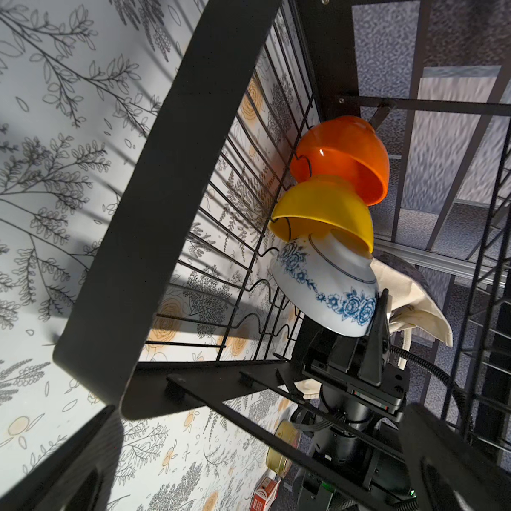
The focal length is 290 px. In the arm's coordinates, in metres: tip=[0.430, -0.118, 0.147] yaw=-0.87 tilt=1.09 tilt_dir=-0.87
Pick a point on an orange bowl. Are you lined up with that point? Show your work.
Orange bowl: at (341, 147)
Spot straight below the gripper: (104, 336)
Error right in the picture: about 0.227 m
Error up in the picture: about 0.048 m
Picture right, in the arm's axes = (cos(yaw), sin(yaw)) = (cos(-0.87), sin(-0.87)) = (0.645, -0.764)
Picture up, in the arm's axes = (-sin(yaw), cos(yaw)) = (0.764, 0.645)
Move = error right * picture right + error up * picture up = 0.227 * (0.645, -0.764) + 0.048 * (0.764, 0.645) = (0.183, -0.142) m
Goal = tip + move = (0.430, -0.118) + (0.183, -0.142) = (0.613, -0.260) m
Distance to move = sqrt(0.183^2 + (-0.142)^2) = 0.232 m
Lined up (within 0.02 m)? 0.232 >= 0.02, so no
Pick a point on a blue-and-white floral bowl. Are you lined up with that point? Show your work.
Blue-and-white floral bowl: at (324, 274)
Spot straight below the gripper: (104, 336)
Error right in the picture: about 0.149 m
Error up in the picture: about -0.033 m (measured parallel to the ground, though from here the point appears above the landing spot)
Picture right, in the arm's axes = (cos(yaw), sin(yaw)) = (cos(-0.87), sin(-0.87)) = (0.645, -0.764)
Picture up, in the arm's axes = (-sin(yaw), cos(yaw)) = (0.764, 0.645)
Move = error right * picture right + error up * picture up = 0.149 * (0.645, -0.764) + (-0.033) * (0.764, 0.645) = (0.071, -0.135) m
Goal = tip + move = (0.430, -0.118) + (0.071, -0.135) = (0.501, -0.253) m
Distance to move = sqrt(0.071^2 + (-0.135)^2) = 0.153 m
Lined up (within 0.02 m)? 0.153 >= 0.02, so no
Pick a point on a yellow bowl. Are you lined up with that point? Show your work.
Yellow bowl: at (321, 205)
Spot straight below the gripper: (104, 336)
Error right in the picture: about 0.193 m
Error up in the picture: about 0.007 m
Picture right, in the arm's axes = (cos(yaw), sin(yaw)) = (cos(-0.87), sin(-0.87)) = (0.645, -0.764)
Picture up, in the arm's axes = (-sin(yaw), cos(yaw)) = (0.764, 0.645)
Move = error right * picture right + error up * picture up = 0.193 * (0.645, -0.764) + 0.007 * (0.764, 0.645) = (0.130, -0.143) m
Goal = tip + move = (0.430, -0.118) + (0.130, -0.143) = (0.560, -0.261) m
Distance to move = sqrt(0.130^2 + (-0.143)^2) = 0.193 m
Lined up (within 0.02 m)? 0.193 >= 0.02, so no
